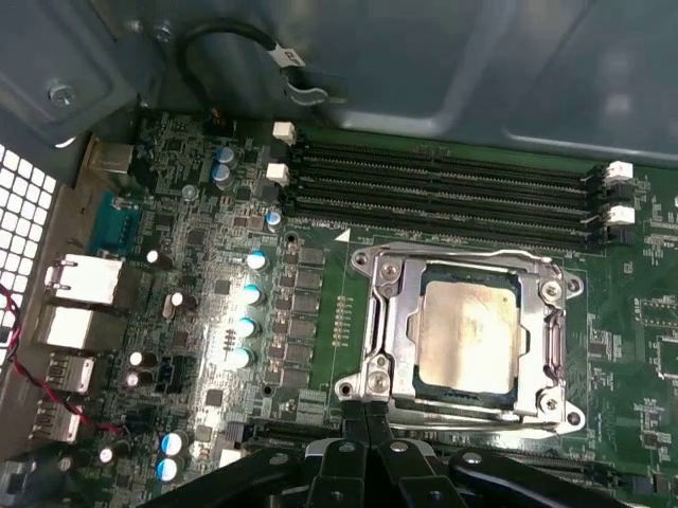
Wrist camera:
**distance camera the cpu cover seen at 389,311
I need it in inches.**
The depth is 6.9 inches.

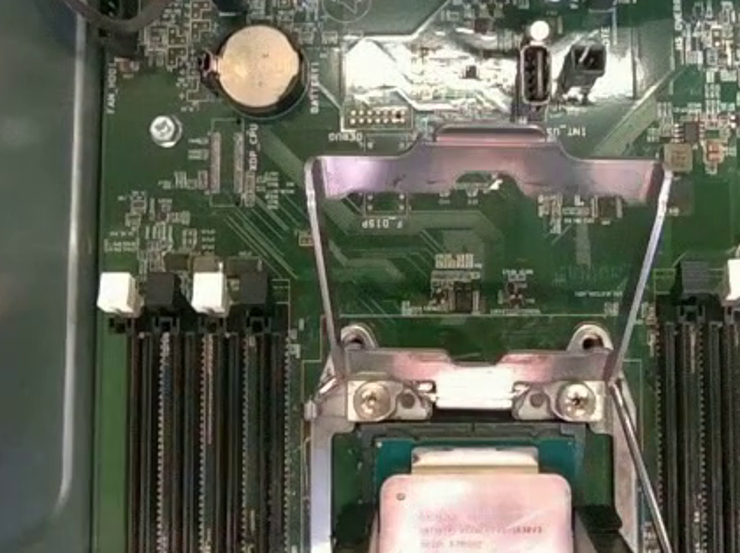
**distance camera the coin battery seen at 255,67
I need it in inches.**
The depth is 6.5 inches.

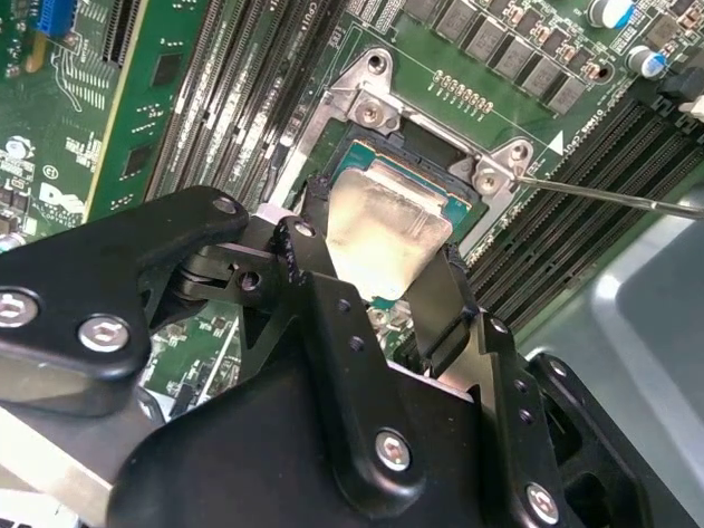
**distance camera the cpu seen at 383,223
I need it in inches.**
The depth is 5.7 inches.

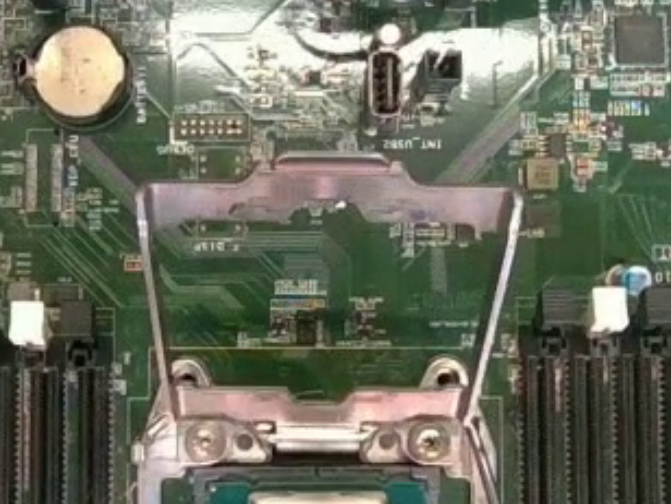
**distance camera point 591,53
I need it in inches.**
The depth is 7.7 inches.

